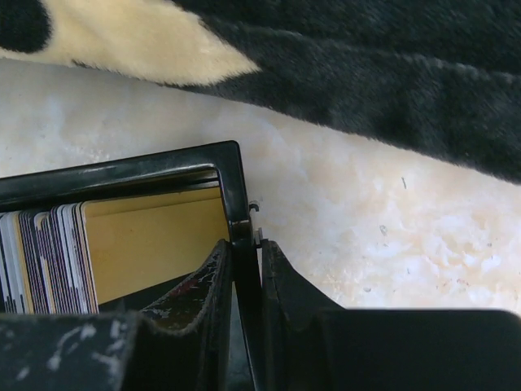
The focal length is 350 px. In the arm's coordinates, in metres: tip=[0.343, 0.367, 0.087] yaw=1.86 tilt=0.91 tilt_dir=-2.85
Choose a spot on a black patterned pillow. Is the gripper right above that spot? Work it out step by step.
Black patterned pillow: pixel (444, 82)
Going straight down, the gripper lands at: (250, 246)
Gap right in the image ≈ 0.055 m
Gap up in the image ≈ 0.051 m
Image right, in the arm's axes = (cos(yaw), sin(yaw)) = (cos(1.86), sin(1.86)) = (-0.285, 0.958)
Image up, in the arm's axes = (-sin(yaw), cos(yaw)) = (-0.958, -0.285)
Move = gap right · image right + gap up · image up = 0.055 · (-0.285, 0.958) + 0.051 · (-0.958, -0.285) = (-0.065, 0.038) m
New position = tip + move = (0.343, 0.367) + (-0.065, 0.038) = (0.278, 0.405) m
Length of the move = √((-0.065)² + 0.038²) = 0.075 m
Lined up (within 0.02 m)? 0.075 ≥ 0.02, so no
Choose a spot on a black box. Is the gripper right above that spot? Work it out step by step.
Black box: pixel (77, 174)
Going straight down, the gripper lands at: (250, 246)
Gap right in the image ≈ -0.069 m
Gap up in the image ≈ 0.029 m
Image right, in the arm's axes = (cos(yaw), sin(yaw)) = (cos(1.86), sin(1.86)) = (-0.285, 0.958)
Image up, in the arm's axes = (-sin(yaw), cos(yaw)) = (-0.958, -0.285)
Move = gap right · image right + gap up · image up = -0.069 · (-0.285, 0.958) + 0.029 · (-0.958, -0.285) = (-0.008, -0.074) m
New position = tip + move = (0.343, 0.367) + (-0.008, -0.074) = (0.335, 0.293) m
Length of the move = √((-0.008)² + (-0.074)²) = 0.074 m
Lined up (within 0.02 m)? 0.074 ≥ 0.02, so no
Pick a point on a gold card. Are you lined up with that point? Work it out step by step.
Gold card: pixel (151, 244)
Going straight down, the gripper lands at: (250, 246)
Gap right in the image ≈ -0.044 m
Gap up in the image ≈ 0.000 m
Image right, in the arm's axes = (cos(yaw), sin(yaw)) = (cos(1.86), sin(1.86)) = (-0.285, 0.958)
Image up, in the arm's axes = (-sin(yaw), cos(yaw)) = (-0.958, -0.285)
Move = gap right · image right + gap up · image up = -0.044 · (-0.285, 0.958) + 0.000 · (-0.958, -0.285) = (0.013, -0.042) m
New position = tip + move = (0.343, 0.367) + (0.013, -0.042) = (0.356, 0.325) m
Length of the move = √(0.013² + (-0.042)²) = 0.044 m
Lined up (within 0.02 m)? 0.044 ≥ 0.02, so no
